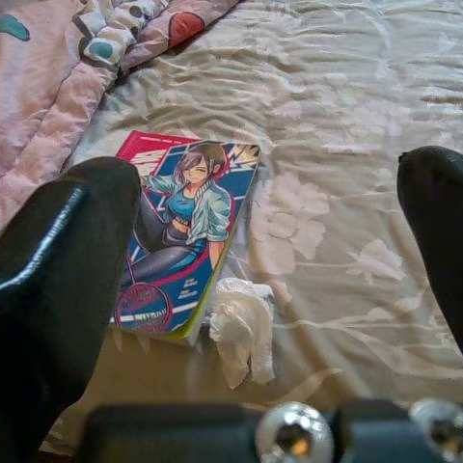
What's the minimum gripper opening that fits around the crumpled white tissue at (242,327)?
45 mm.
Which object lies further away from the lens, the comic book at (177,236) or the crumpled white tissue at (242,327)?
The comic book.
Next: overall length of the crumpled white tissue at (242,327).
74 mm.
